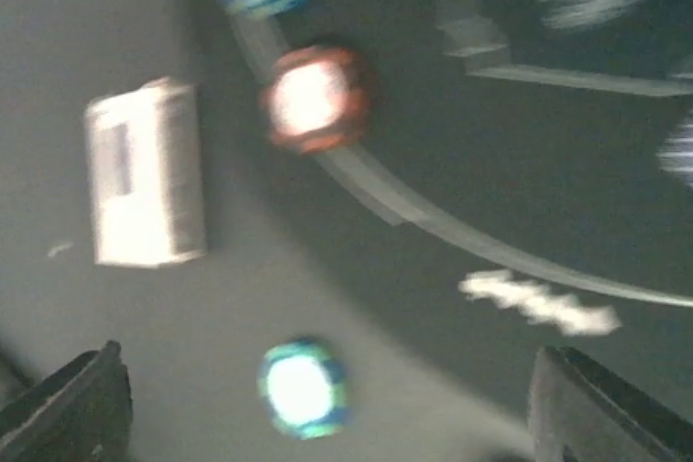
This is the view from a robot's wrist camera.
lateral gap from the fingertips to the teal chip near [304, 390]: 0.009 m to the left.
jaw tips to the teal chip near [304, 390] forward along the approach axis: 0.119 m.
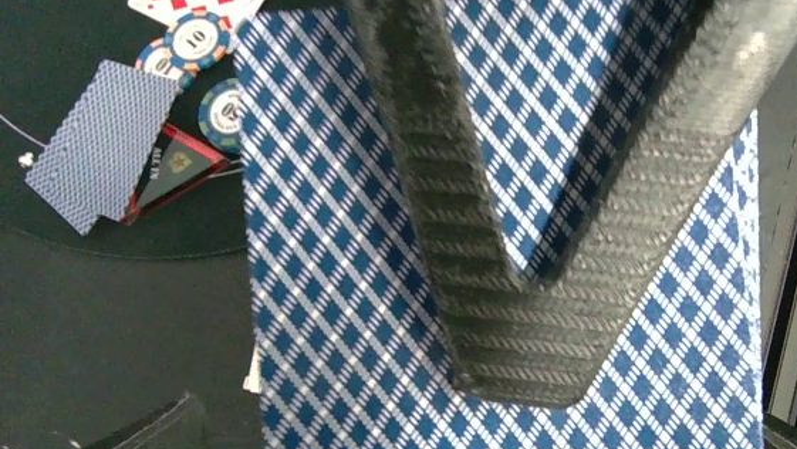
lateral gap from the fingertips to the chip near [219, 110]: 0.135 m to the left.
jaw tips to the chip near [219, 110] forward along the approach axis: 0.234 m.
